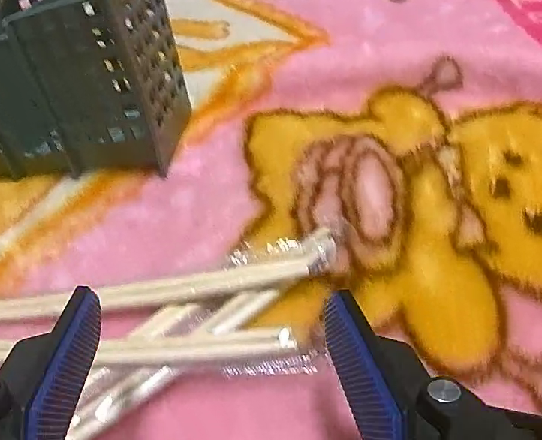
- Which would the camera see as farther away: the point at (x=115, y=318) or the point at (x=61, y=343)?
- the point at (x=115, y=318)
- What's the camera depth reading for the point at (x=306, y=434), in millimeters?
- 144 millimetres
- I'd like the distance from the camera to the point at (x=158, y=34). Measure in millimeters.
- 242 millimetres
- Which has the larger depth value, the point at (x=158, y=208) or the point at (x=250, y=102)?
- the point at (x=250, y=102)
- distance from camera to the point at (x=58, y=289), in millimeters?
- 203 millimetres
